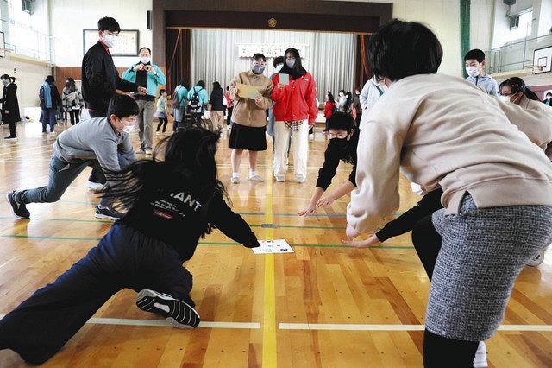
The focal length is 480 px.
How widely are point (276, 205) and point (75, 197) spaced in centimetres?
200

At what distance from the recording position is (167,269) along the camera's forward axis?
2062 millimetres

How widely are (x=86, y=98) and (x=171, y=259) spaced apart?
123 inches

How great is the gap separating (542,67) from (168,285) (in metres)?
15.9

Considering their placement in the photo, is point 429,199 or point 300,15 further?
point 300,15

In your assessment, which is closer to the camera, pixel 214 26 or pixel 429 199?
pixel 429 199

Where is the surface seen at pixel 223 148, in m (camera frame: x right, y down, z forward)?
(-1.12, -0.77, 10.26)

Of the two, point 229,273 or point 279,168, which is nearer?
point 229,273

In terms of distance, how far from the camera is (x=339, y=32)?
55.9 feet

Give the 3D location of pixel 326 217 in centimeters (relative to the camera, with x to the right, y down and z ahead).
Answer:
(45, 30, 429)

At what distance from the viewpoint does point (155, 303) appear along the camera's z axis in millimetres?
2012

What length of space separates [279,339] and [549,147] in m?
2.04

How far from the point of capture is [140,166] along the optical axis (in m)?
2.01

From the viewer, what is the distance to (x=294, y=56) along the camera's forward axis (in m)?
5.68

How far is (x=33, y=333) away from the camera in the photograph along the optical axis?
1.75 meters

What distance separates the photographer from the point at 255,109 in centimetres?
562

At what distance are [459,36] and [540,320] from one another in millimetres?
18480

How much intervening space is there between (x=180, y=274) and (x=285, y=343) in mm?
556

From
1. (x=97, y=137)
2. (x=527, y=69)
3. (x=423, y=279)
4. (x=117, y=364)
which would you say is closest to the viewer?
(x=117, y=364)

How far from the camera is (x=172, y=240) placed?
6.84 ft

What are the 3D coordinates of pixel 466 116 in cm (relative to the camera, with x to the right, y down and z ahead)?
(48, -17, 121)

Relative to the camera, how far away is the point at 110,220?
3.87 m

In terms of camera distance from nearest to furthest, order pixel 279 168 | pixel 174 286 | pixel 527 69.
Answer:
1. pixel 174 286
2. pixel 279 168
3. pixel 527 69
